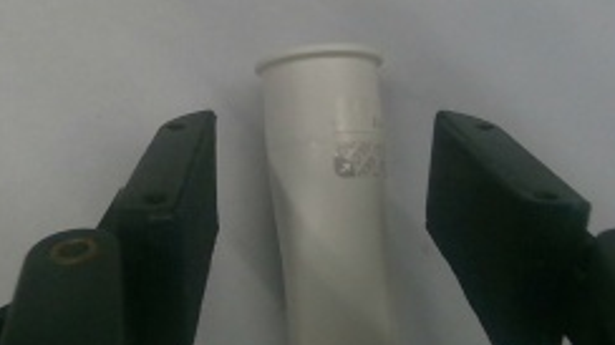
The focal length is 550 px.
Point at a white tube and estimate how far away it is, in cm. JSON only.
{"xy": [321, 84], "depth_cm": 10.3}
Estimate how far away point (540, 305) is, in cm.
7.1
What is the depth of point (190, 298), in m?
0.072
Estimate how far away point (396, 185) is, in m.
0.125
